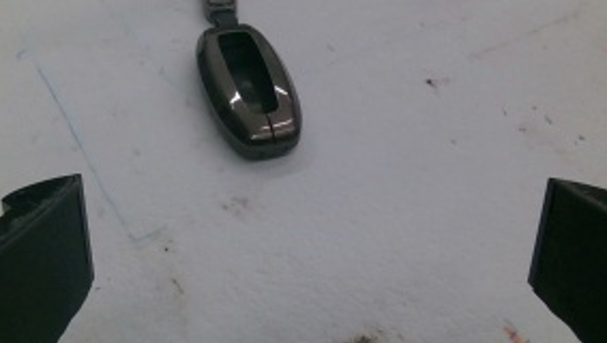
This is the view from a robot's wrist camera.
farther from viewpoint the glossy dark oval key fob at 247,93 vs the spot at 71,26: The spot at 71,26.
sensor-to-spot at 389,204 distance: 19.2 cm.
distance camera to the spot at 346,71: 25.1 cm.
depth difference (the spot at 447,22 farther than the spot at 337,142): 8.2 cm.
more remote of the spot at 168,262 and the spot at 271,125: The spot at 271,125.
